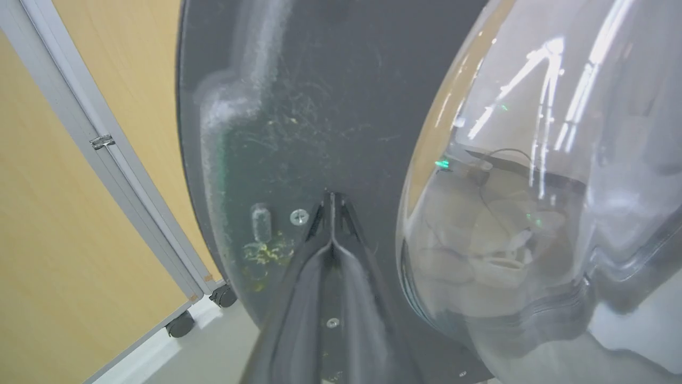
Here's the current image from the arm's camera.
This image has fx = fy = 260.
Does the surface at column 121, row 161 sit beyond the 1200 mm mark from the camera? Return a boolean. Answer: False
